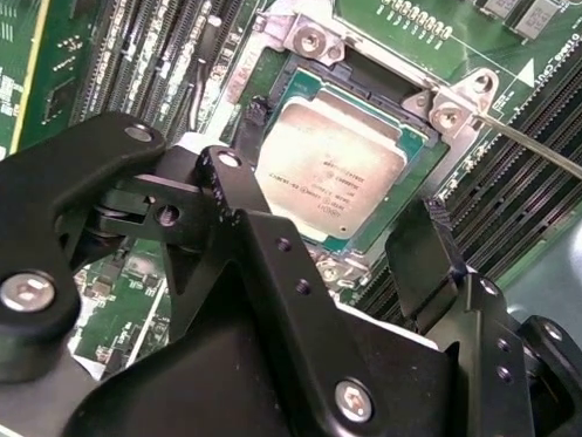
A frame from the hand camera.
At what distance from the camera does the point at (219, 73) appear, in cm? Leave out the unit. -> 13.5
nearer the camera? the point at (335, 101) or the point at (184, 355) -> point at (184, 355)
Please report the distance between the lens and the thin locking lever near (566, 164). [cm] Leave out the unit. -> 14.2
